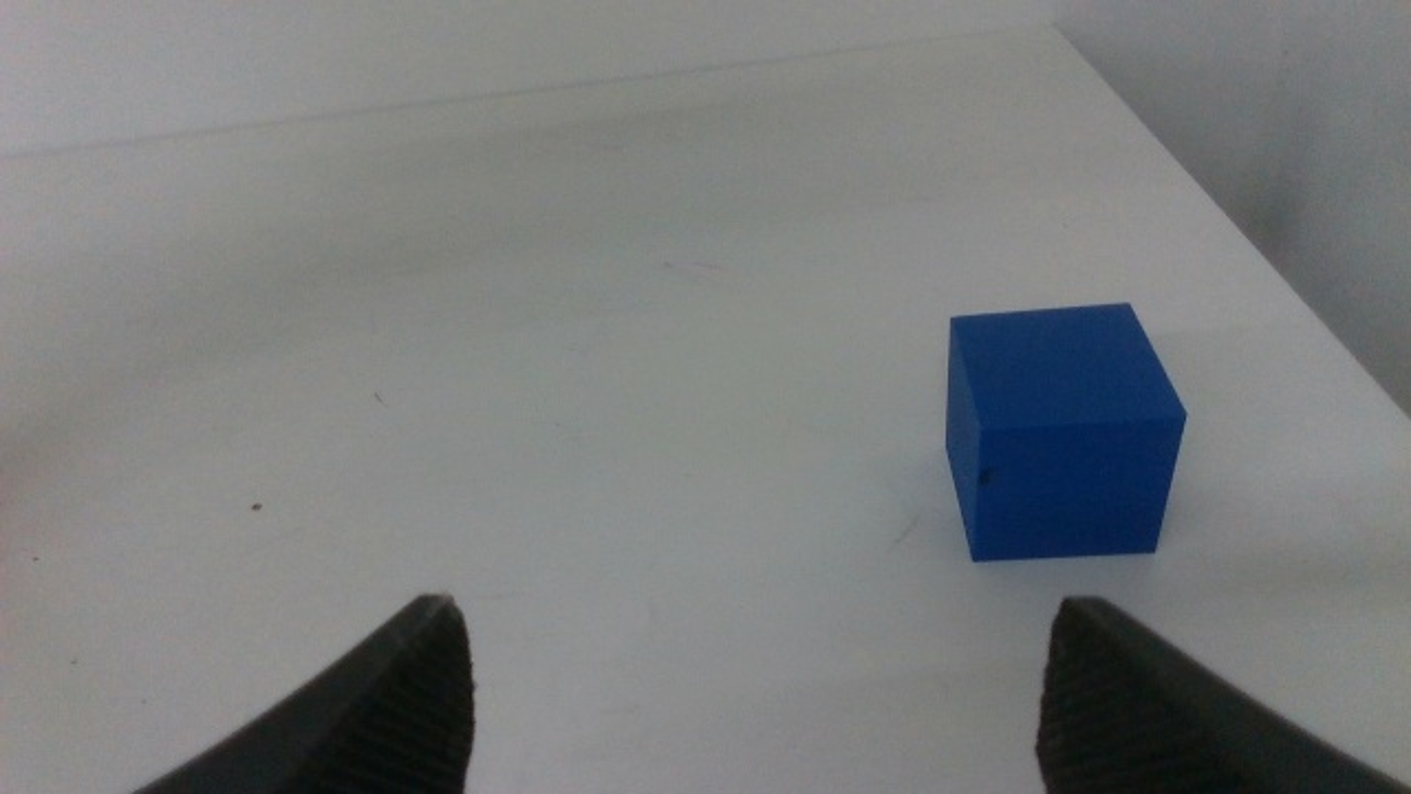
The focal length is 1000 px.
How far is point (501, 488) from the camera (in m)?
0.335
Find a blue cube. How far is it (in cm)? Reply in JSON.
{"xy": [1065, 431], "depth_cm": 25.5}
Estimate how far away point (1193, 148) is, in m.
0.638
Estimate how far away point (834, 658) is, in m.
0.267
